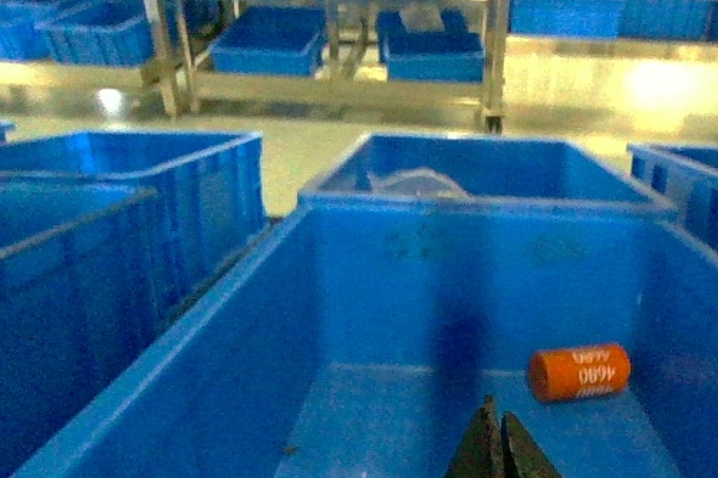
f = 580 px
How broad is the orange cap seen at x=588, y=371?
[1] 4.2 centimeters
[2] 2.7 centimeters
1
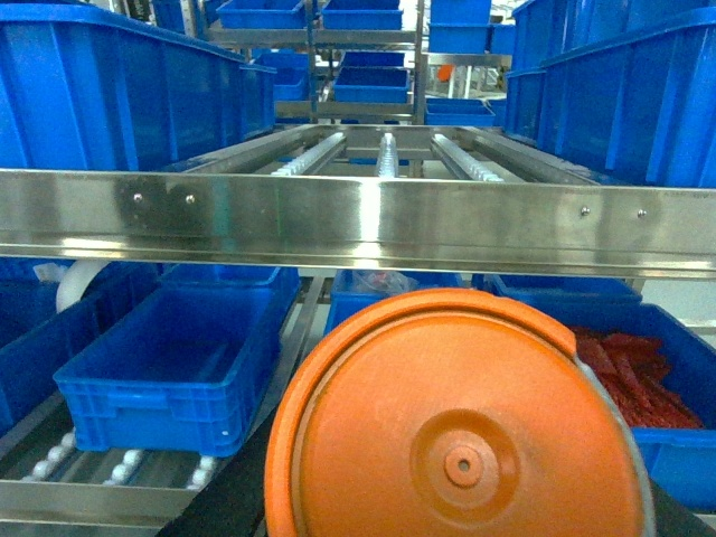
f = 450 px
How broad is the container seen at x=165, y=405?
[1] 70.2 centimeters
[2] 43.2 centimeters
2
